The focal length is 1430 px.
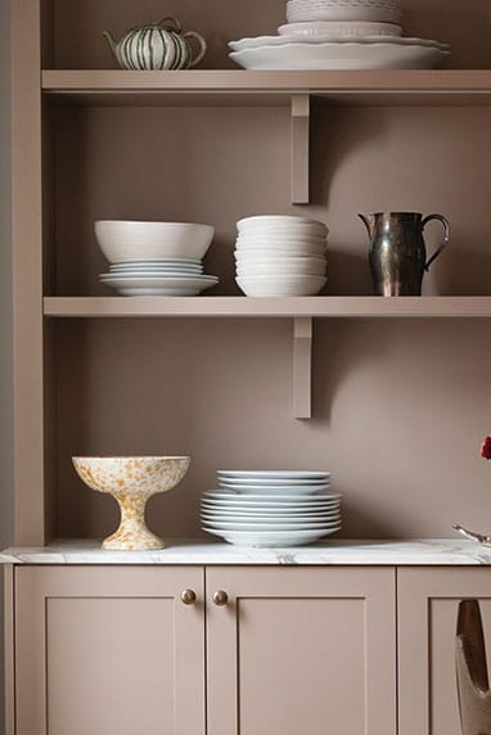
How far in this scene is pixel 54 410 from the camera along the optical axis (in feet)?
11.7

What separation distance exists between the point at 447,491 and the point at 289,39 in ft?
3.80

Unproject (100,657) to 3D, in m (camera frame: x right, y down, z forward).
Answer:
(-0.32, 0.64, 3.16)

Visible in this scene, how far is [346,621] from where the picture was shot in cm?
313

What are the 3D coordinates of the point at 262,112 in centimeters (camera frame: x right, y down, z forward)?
(4, -63, 357)

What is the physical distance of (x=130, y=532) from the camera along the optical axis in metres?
3.24

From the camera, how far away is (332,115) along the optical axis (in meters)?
3.55

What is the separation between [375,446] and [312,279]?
47cm

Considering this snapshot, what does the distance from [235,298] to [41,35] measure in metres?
0.77

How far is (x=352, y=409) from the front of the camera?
3542 mm

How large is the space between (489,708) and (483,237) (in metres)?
2.32

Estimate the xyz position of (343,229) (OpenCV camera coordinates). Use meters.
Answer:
(0.25, -0.34, 3.56)

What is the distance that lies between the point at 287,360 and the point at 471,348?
0.46m

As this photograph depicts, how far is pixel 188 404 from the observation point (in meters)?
3.57

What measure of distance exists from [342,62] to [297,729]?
1511mm

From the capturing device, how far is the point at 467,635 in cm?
146

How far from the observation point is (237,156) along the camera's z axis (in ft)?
11.7

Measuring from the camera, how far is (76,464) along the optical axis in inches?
130
